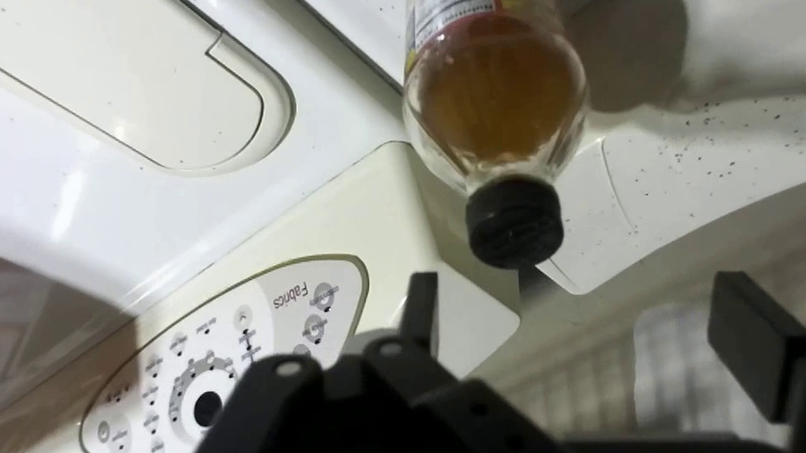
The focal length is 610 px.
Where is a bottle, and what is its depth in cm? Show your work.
Location: (493, 70)
Endpoints: (404, 96), (587, 96)
Span in pixels = 587 - 404 = 183 px
True span ≈ 6.1 cm
Distance from the camera = focal length · true span / span in pixels = 610 · 6.1 / 183 = 20.3 cm
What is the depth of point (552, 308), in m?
0.691
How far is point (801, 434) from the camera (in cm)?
8.8
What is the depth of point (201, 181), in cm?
41.6
